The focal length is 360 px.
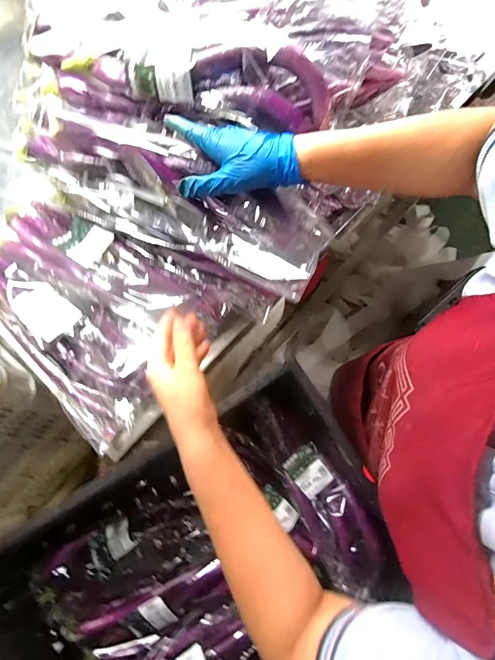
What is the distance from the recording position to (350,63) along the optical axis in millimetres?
408

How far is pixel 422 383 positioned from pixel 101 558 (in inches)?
25.05

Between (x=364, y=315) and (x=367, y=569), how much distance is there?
0.938m

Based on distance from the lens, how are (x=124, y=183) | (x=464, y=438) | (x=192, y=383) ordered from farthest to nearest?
1. (x=124, y=183)
2. (x=192, y=383)
3. (x=464, y=438)

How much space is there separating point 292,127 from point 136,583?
2.486 feet

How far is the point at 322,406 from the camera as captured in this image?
1.733 feet

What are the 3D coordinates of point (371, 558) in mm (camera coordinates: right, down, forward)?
(194, 358, 565)

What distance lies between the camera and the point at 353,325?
1.354 meters

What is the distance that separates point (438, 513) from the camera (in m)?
0.238

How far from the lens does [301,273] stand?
370mm

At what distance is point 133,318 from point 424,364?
1.176ft

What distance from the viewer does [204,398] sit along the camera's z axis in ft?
1.132

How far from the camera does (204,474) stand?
0.330 m

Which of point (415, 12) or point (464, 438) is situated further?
point (415, 12)

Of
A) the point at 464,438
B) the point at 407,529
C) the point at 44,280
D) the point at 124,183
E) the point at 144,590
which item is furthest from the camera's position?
the point at 144,590

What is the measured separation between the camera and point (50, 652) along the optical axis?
23.74 inches

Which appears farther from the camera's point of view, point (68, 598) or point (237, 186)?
point (68, 598)

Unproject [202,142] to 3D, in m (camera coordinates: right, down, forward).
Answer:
(-0.048, -0.201, 0.386)

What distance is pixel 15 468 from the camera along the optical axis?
922mm

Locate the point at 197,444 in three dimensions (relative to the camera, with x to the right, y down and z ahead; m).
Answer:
(-0.046, 0.106, 0.333)

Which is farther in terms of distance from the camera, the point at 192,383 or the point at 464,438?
the point at 192,383

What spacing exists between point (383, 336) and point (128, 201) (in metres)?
1.135

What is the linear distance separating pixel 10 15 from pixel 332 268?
1.140 meters
